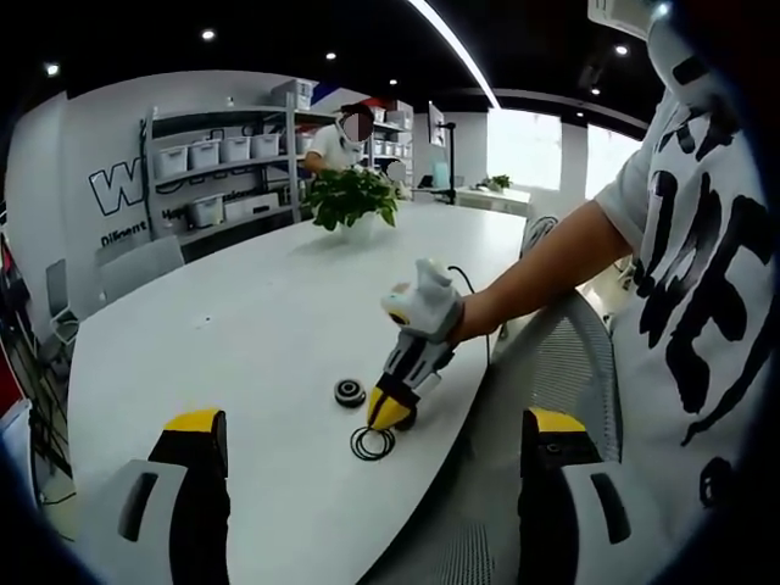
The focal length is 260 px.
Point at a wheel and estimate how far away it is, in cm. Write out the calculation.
Position in the image: (350, 391)
Opposite edges: (338, 382), (360, 404)
Size in the image = √((360 - 338)² + (404 - 382)²) = 31 px
Real size ≈ 4.3 cm
Depth = focal length × real size / size in the image = 260 × 4.3 / 31 = 36.1 cm
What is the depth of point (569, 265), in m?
0.257
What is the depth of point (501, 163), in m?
4.528
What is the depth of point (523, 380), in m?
0.305
